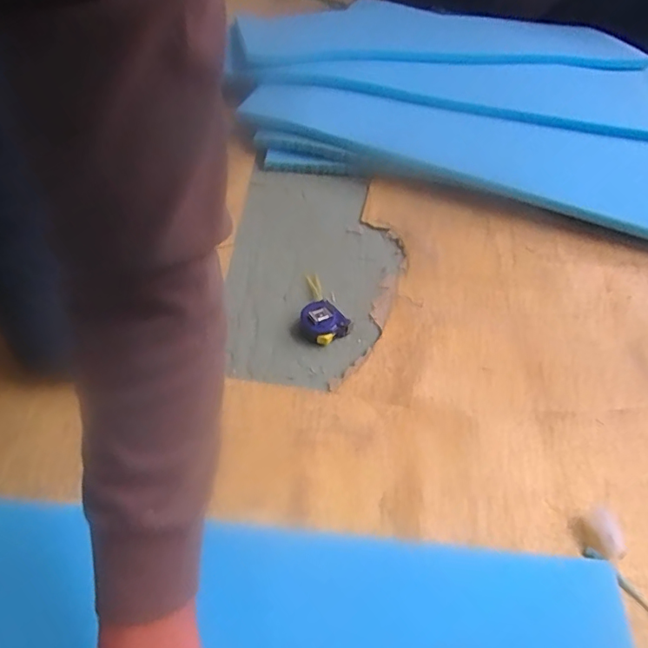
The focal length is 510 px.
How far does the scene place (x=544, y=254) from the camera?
82.1 cm

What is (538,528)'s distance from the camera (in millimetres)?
526

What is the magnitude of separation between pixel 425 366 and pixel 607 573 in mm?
286

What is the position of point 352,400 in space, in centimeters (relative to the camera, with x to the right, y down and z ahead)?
(3.4, 9.1, 61.7)

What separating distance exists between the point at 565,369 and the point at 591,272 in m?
0.206

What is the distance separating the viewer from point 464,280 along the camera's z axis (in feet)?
2.520

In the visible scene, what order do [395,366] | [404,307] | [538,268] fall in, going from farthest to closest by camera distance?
[538,268] > [404,307] > [395,366]

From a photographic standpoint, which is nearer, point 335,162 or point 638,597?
point 638,597

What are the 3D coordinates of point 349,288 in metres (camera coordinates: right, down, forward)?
(0.037, -0.051, 0.749)

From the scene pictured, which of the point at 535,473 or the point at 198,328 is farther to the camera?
the point at 535,473

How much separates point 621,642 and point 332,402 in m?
0.348

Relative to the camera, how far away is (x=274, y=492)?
53.6 centimetres

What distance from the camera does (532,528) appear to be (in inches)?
20.74

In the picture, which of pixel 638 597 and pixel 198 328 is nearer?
pixel 198 328

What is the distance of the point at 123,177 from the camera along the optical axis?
23.8cm

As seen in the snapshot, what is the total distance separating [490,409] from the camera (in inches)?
24.79

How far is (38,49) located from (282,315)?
51.8cm

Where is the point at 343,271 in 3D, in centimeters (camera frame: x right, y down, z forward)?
(3.0, -7.9, 77.8)

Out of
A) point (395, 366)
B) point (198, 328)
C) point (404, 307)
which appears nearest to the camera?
point (198, 328)

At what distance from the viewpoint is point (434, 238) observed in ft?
2.707

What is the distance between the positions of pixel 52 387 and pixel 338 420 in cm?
33.8

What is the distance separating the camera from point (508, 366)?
0.673 meters

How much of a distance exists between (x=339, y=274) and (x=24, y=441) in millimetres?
455
